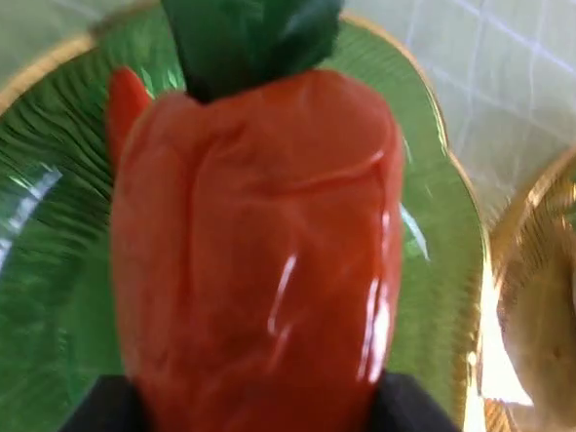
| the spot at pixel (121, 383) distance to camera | 4.3 in |
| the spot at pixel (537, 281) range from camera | 18.2 in |
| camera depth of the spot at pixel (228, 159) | 4.2 in |
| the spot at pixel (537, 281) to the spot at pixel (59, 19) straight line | 11.3 in |
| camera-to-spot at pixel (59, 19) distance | 11.1 in |
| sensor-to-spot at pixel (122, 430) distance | 4.0 in |
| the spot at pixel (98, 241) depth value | 10.4 in |
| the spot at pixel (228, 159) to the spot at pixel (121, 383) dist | 1.2 in |
